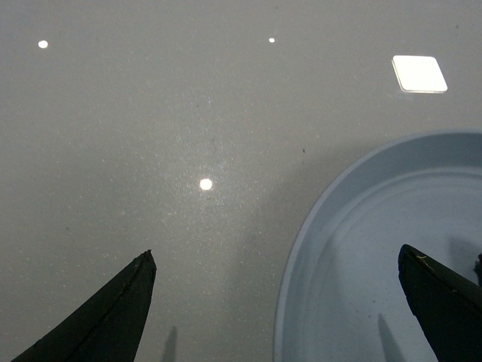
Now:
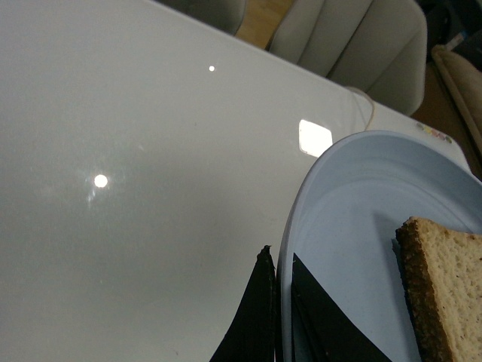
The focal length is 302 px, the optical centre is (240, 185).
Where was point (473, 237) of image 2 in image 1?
out of view
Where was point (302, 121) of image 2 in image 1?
out of view
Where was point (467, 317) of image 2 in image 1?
out of view
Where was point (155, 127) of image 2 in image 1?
[395, 49]
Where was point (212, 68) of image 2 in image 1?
out of view
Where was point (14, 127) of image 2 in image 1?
[164, 119]
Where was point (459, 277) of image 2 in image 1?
out of view
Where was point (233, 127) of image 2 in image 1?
out of view
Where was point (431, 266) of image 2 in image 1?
out of view
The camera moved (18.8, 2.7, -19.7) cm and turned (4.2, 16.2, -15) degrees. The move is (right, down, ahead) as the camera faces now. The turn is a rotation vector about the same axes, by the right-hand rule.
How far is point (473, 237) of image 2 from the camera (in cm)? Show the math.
Match in image 1: out of view, so can't triangulate
Estimated depth ≈ 16.8 cm
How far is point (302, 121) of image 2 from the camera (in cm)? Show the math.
Match in image 1: out of view, so can't triangulate
Estimated depth ≈ 59.1 cm
